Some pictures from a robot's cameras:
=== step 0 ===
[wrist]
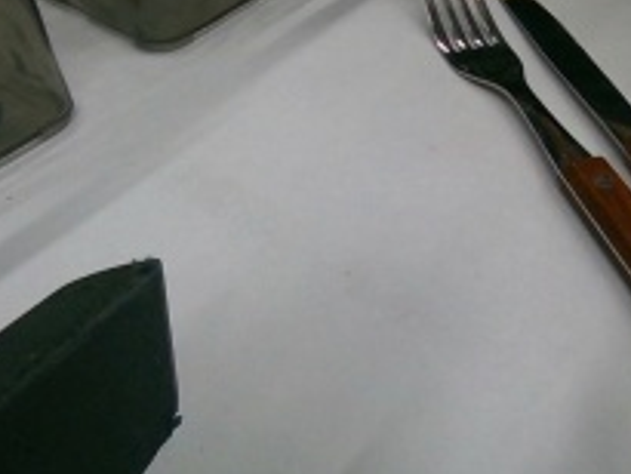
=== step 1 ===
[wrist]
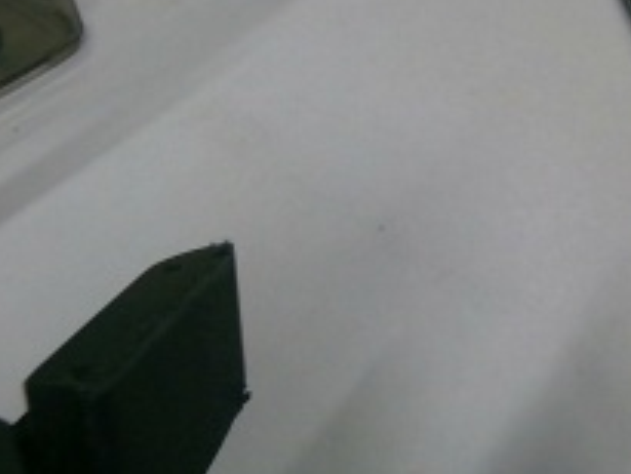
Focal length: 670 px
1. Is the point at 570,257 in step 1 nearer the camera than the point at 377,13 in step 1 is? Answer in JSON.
{"value": true}
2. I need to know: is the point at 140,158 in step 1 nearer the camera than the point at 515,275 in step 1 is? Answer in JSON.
{"value": false}
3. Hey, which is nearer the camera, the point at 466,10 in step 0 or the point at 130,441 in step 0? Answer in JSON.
{"value": "point at 130,441 in step 0"}
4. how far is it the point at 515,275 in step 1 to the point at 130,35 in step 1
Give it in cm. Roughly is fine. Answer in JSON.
{"value_cm": 12}
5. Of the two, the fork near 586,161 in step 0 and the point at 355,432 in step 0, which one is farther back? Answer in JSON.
{"value": "fork near 586,161 in step 0"}
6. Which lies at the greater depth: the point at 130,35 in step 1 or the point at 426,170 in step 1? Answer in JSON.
{"value": "point at 130,35 in step 1"}
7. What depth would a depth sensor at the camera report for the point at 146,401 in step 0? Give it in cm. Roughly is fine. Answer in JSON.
{"value_cm": 8}
